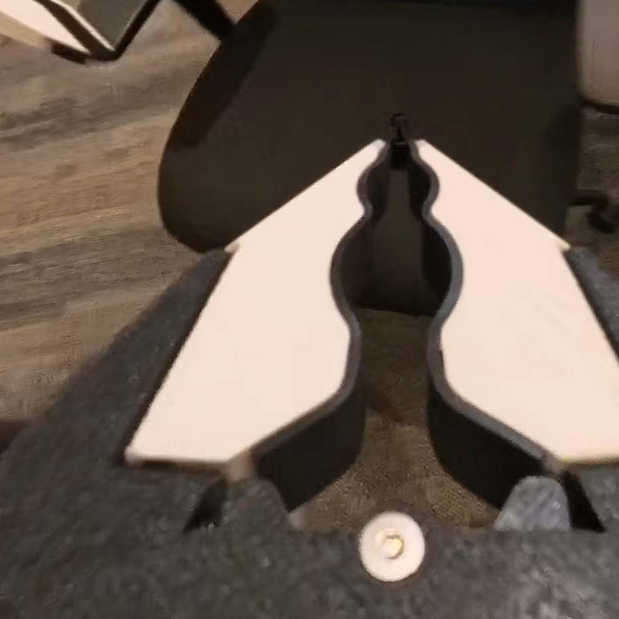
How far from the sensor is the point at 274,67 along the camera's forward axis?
0.712 meters

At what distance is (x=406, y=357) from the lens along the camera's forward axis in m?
1.067

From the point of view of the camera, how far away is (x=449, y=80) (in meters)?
0.613

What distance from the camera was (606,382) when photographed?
0.229 feet

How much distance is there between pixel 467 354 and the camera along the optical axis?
0.077 meters

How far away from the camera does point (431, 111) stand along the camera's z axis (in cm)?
60.9

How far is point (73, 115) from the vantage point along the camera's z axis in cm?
156.7
